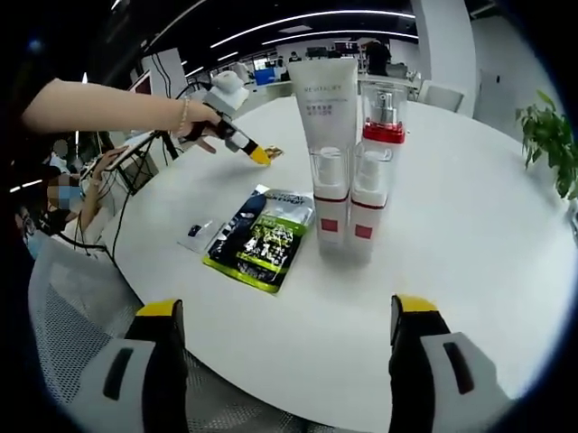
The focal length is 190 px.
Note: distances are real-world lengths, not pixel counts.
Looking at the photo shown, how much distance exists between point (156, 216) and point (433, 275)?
0.476m

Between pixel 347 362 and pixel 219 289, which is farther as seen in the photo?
pixel 219 289

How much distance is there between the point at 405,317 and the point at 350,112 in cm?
15.5

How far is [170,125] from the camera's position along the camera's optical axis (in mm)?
247

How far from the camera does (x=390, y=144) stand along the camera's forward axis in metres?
0.131

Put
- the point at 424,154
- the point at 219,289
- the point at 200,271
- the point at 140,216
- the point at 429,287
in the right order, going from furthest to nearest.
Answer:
the point at 140,216 → the point at 424,154 → the point at 200,271 → the point at 219,289 → the point at 429,287

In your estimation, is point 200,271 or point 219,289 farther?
point 200,271

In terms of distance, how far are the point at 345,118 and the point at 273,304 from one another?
0.187m

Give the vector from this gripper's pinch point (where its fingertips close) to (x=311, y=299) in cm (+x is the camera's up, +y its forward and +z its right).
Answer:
(-2.5, 4.7, 1.2)

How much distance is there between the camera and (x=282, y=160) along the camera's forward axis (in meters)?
0.388

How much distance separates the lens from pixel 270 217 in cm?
26.1

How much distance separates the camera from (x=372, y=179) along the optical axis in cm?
12.4

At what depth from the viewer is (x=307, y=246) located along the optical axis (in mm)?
221

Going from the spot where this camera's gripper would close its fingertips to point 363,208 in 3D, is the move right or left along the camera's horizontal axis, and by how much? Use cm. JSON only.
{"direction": "right", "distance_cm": 4.8}

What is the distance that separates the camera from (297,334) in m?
0.151

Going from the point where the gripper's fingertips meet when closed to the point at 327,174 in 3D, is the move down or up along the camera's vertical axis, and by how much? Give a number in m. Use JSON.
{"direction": "up", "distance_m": 0.087}

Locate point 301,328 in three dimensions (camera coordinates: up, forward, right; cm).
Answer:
(-10.3, 15.4, 1.3)

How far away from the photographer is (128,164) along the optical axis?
4.312 feet

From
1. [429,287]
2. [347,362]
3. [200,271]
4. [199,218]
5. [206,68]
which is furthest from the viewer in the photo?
[206,68]

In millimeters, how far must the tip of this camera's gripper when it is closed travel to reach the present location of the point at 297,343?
61

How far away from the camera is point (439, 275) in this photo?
6.03 inches

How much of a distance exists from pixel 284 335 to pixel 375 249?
0.439ft

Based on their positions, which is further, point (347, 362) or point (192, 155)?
point (192, 155)

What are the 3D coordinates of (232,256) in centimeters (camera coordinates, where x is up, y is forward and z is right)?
(-4.9, 22.7, -6.8)

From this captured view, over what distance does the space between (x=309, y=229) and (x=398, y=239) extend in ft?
0.372

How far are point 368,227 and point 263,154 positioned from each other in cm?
28.3

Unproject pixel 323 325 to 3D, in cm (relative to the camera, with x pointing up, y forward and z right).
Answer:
(-9.9, 15.3, 3.4)
